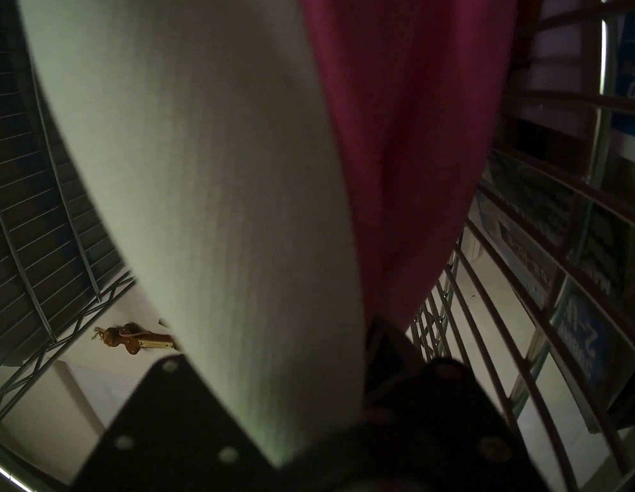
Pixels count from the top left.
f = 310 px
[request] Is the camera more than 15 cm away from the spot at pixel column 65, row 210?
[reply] yes
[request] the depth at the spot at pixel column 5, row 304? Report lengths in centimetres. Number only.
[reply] 22.9
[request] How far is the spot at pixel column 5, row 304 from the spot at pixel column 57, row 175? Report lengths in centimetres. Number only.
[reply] 13.8
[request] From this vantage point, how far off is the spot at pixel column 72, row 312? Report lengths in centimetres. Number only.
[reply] 30.8
